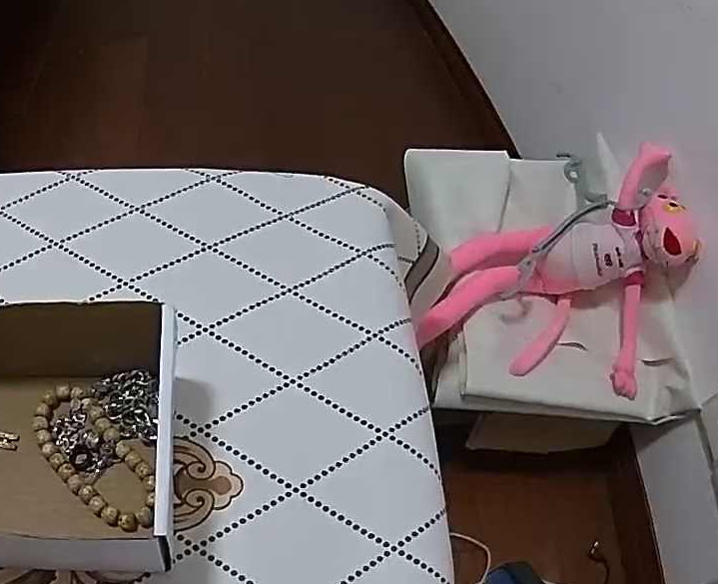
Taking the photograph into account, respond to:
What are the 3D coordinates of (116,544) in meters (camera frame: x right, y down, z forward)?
(-0.097, 0.103, 0.222)

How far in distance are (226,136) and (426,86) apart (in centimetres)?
53.6

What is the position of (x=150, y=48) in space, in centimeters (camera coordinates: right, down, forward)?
(-45.7, -58.9, 131.3)

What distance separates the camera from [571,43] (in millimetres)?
967

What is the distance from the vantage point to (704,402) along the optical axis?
0.694 meters

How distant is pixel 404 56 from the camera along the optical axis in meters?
1.500

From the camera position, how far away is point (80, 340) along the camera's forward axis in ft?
0.978

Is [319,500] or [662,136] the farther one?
[662,136]

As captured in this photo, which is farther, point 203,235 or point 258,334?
point 203,235

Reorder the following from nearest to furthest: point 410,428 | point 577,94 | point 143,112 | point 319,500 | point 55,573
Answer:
point 55,573 → point 319,500 → point 410,428 → point 577,94 → point 143,112

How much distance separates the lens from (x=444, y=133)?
1326 mm

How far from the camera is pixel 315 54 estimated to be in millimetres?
1414

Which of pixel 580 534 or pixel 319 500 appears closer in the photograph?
pixel 319 500

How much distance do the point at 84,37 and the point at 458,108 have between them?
2.963 ft

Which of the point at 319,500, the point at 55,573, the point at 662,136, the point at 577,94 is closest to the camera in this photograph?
the point at 55,573

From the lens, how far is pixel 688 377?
28.17 inches

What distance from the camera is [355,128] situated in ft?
4.142

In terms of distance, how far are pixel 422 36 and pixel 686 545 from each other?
137.7 centimetres

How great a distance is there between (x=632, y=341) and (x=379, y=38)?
1.104 m

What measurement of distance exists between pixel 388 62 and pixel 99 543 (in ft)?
4.686

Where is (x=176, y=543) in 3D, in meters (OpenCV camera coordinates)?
(-0.090, 0.128, 0.284)

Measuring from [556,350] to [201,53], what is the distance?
1040 mm

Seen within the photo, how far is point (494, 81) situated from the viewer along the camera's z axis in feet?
4.155
